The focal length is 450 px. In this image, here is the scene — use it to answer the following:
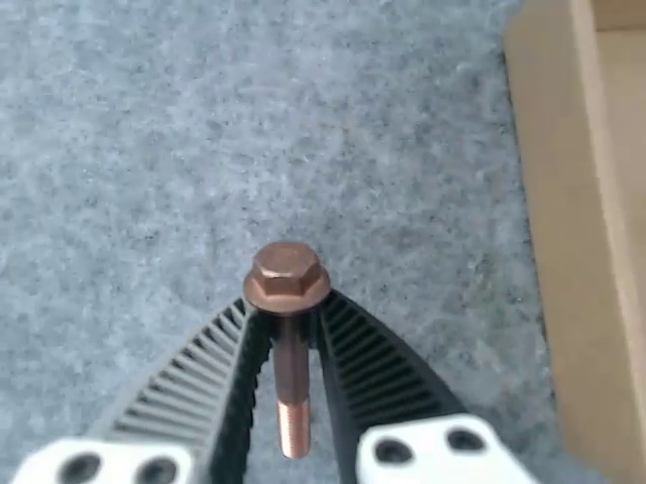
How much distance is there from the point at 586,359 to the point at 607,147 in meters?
0.06

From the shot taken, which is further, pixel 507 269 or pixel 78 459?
pixel 507 269

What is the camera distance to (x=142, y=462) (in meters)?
0.07

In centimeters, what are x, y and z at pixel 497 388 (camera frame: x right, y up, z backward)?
(5.9, -4.9, -15.6)

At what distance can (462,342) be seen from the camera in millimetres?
158

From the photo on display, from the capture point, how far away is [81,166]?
161 millimetres

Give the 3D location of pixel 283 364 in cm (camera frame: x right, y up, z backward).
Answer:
(-1.1, -3.2, -12.3)

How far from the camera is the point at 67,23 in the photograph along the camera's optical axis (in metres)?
0.17

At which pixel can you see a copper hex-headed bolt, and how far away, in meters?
(289, 348), 0.118 meters

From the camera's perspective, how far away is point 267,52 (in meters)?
0.17

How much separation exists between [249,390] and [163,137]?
10.6cm

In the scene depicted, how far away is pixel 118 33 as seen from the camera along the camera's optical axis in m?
0.17

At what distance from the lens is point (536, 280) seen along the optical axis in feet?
0.53

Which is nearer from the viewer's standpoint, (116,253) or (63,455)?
(63,455)

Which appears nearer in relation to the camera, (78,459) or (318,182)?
(78,459)

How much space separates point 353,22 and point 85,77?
0.10 m

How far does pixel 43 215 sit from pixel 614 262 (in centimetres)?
17.8

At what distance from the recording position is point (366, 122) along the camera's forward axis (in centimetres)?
17.0
